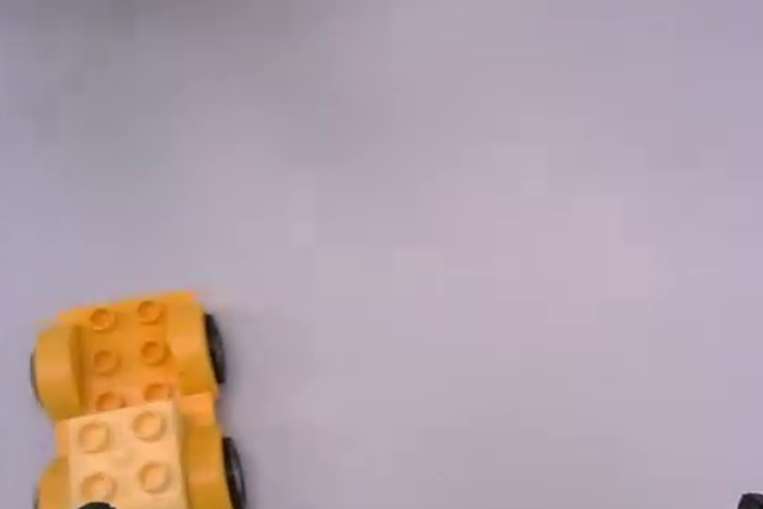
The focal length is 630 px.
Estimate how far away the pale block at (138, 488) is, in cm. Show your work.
True size ≈ 3.2 cm
Endpoints: (71, 499), (183, 481)
Size in pixels = √((183 − 71)² + (499 − 481)²) = 113 px
Distance = focal length × true size / size in pixels = 630 × 3.2 / 113 = 17.8 cm
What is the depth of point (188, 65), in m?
0.304
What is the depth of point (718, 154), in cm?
32.8
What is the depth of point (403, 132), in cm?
30.5
